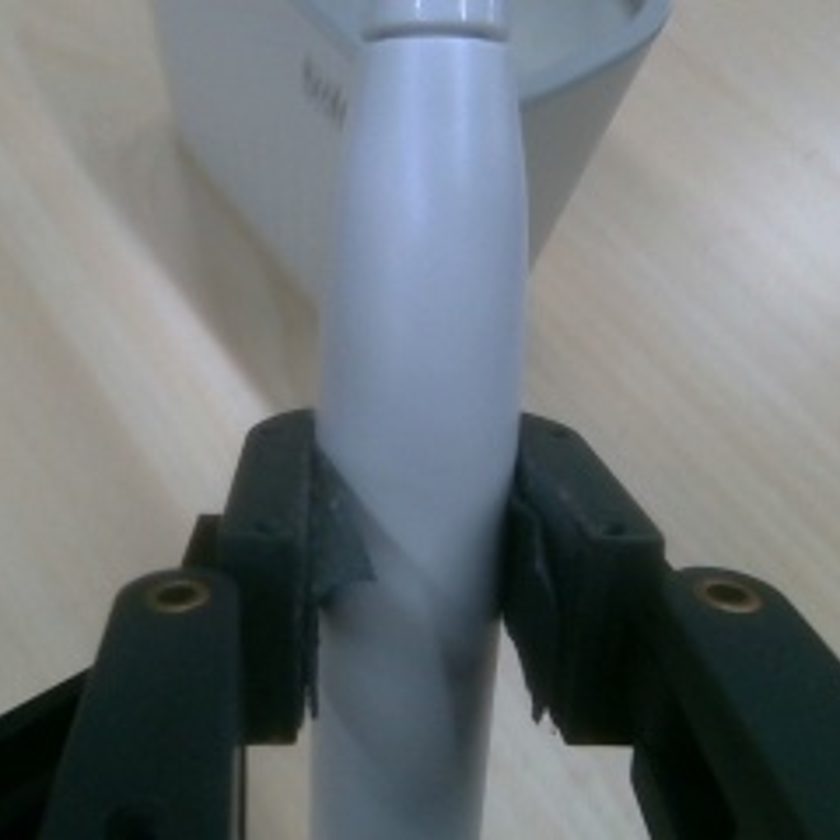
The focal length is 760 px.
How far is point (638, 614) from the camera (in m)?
0.07
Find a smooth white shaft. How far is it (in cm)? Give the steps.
Pixel: (418, 351)
Opposite edges: (316, 414), (515, 426)
Size in the image = √((515 − 316)² + (426 − 414)²) = 199 px
Actual size ≈ 2.3 cm
Depth = focal length × actual size / size in the image = 760 × 2.3 / 199 = 8.8 cm
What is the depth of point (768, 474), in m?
0.24
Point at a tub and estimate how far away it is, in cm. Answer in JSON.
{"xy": [260, 120], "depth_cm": 20.9}
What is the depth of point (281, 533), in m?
0.07
